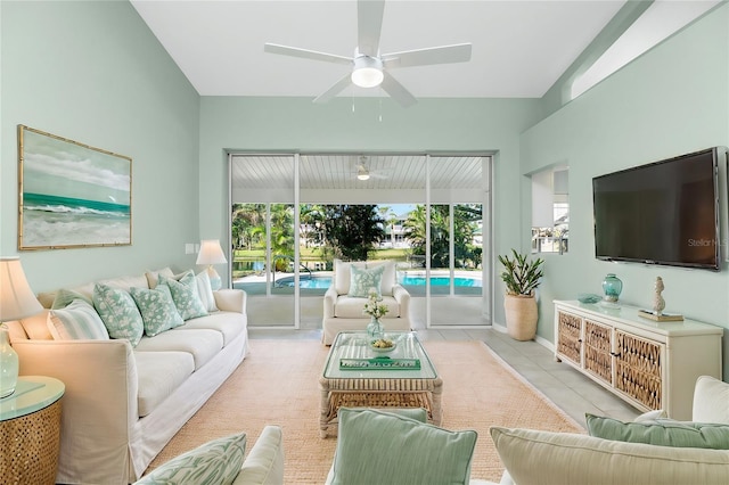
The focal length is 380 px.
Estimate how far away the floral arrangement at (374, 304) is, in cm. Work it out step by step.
Edge pixels: (368, 292), (387, 313)
Physical span: about 23.9 cm
Span in the image = sqrt((387 - 368)^2 + (313 - 292)^2) = 28 px
Distance = focal length * physical span / span in the image = 380 * 23.9 / 28 = 324.4 cm
